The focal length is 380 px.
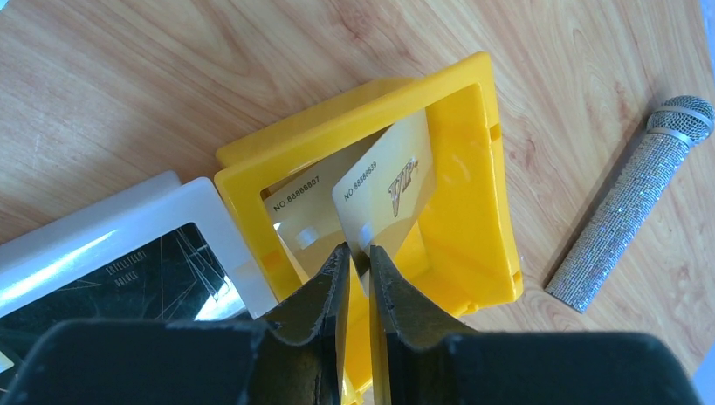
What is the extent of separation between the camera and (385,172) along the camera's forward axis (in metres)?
0.155

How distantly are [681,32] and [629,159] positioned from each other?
133 mm

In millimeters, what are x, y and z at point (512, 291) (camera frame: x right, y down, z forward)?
(88, 51, 210)

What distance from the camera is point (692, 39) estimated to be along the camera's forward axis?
0.375 meters

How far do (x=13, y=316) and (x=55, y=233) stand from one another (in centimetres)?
3.2

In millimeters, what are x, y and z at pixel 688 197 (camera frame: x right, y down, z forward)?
(435, -6, 484)

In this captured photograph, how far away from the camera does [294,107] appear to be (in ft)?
0.660

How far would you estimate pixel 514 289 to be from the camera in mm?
210

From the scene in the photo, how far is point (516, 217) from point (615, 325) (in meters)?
0.306

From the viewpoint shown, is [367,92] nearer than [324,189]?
No

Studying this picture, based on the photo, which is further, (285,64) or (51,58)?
(285,64)

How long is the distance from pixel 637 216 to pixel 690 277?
0.365 m

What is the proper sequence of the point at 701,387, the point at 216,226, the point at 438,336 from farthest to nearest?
1. the point at 701,387
2. the point at 216,226
3. the point at 438,336

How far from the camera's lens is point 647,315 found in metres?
0.534

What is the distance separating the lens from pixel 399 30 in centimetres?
21.8

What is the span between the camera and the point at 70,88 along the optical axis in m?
0.155

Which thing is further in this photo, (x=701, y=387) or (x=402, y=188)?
(x=701, y=387)

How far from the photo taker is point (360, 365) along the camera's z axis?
230 mm

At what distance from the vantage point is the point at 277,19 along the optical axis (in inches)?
7.28

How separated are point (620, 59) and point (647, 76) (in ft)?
0.180

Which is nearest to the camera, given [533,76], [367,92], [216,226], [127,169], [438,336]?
[438,336]

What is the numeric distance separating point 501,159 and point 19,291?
0.180m

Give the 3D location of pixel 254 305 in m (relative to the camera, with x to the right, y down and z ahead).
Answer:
(-0.037, 0.037, 0.135)
